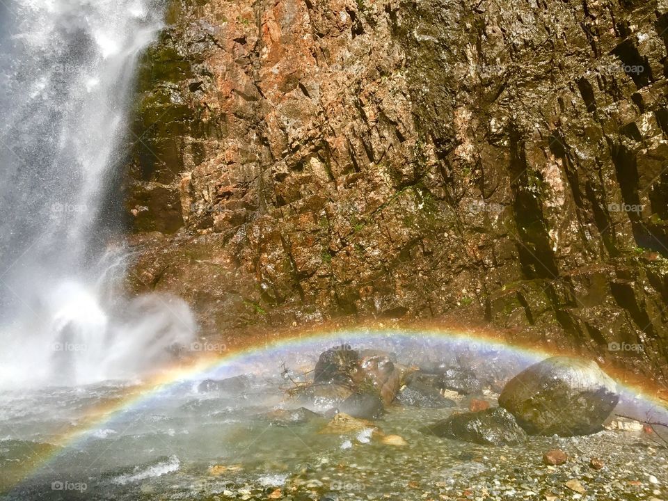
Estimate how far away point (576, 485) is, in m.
6.65
